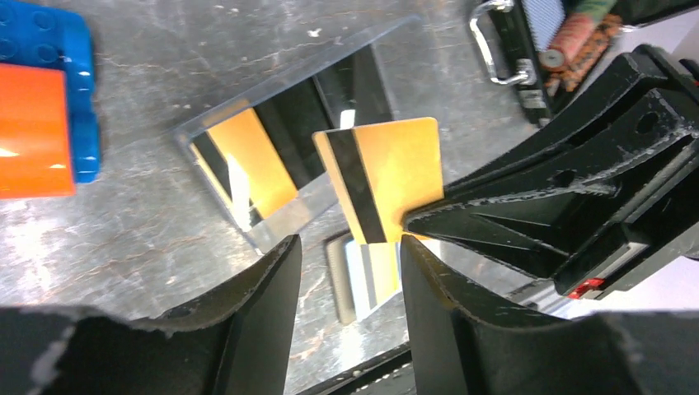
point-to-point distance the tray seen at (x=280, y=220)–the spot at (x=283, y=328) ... 21cm
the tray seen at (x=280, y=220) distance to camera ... 31cm
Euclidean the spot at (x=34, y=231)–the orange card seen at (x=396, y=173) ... 23cm
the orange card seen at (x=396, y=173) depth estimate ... 17cm
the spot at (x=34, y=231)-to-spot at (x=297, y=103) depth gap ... 7cm
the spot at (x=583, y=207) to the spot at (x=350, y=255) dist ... 22cm
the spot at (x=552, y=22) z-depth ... 44cm
